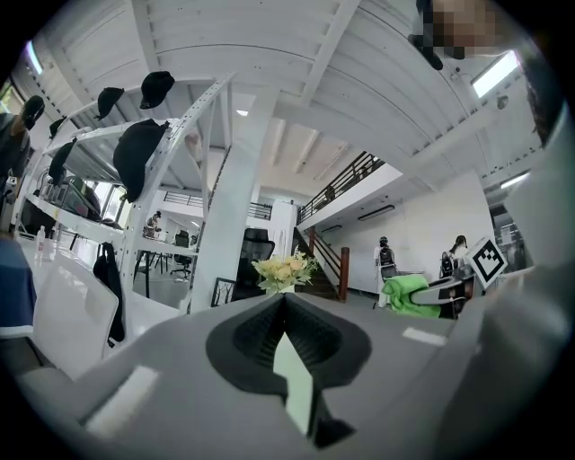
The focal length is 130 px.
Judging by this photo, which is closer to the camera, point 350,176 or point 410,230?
point 410,230

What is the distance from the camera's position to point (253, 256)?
5.078 ft

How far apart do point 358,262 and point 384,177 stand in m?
2.70

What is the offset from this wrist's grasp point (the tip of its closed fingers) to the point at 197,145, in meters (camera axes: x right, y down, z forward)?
(-0.382, -0.408, 0.367)

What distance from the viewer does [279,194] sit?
20.712 ft

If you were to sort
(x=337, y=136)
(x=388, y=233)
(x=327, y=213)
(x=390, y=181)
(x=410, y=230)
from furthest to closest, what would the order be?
(x=327, y=213) > (x=388, y=233) > (x=410, y=230) > (x=390, y=181) > (x=337, y=136)

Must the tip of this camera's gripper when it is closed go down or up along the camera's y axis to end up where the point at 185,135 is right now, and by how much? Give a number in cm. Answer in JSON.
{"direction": "up", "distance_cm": 37.3}

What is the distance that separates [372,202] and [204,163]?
13.284 ft

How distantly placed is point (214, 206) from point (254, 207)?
224.99 inches

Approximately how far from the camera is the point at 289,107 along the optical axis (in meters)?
1.24

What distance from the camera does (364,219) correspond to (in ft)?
12.76

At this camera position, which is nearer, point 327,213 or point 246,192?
point 246,192

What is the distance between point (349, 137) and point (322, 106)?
1.770 ft

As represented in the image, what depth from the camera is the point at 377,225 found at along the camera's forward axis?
350.2cm

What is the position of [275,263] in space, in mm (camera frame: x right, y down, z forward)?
(-28, 123, 451)

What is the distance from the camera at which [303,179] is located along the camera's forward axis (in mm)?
5929

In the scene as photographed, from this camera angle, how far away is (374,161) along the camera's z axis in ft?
9.68

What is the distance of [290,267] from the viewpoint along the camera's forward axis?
456 millimetres

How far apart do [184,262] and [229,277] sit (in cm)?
320.4

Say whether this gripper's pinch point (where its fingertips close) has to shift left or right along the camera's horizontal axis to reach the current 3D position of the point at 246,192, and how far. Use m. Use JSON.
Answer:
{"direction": "left", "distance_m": 0.233}

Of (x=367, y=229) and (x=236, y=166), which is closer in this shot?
(x=236, y=166)

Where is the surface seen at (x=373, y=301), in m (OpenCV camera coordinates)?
(2.281, 1.883, 2.822)

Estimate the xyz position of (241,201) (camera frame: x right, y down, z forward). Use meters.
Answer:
(-0.251, -0.154, 0.778)

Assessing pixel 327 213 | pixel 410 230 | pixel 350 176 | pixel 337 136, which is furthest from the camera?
pixel 327 213

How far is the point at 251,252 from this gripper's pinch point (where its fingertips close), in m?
1.55

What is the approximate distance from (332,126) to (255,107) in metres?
0.97

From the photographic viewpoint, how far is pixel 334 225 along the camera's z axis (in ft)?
16.86
